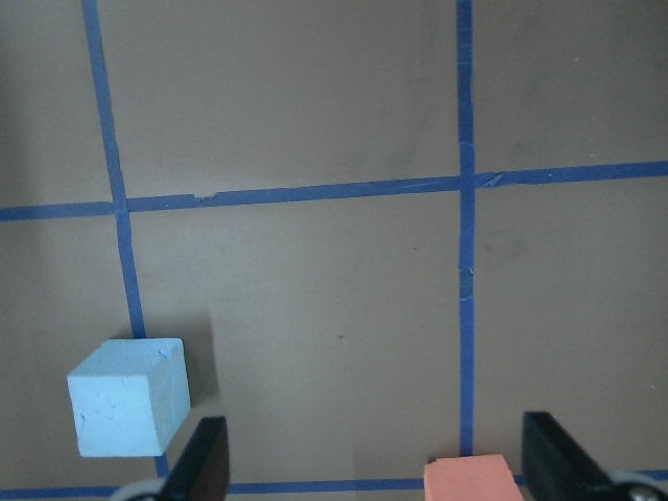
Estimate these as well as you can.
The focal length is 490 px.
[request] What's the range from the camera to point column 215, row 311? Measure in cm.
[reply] 36.3
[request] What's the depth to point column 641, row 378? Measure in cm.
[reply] 35.8
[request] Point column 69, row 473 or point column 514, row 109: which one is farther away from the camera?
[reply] point column 69, row 473
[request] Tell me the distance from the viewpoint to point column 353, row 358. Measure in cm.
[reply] 36.6
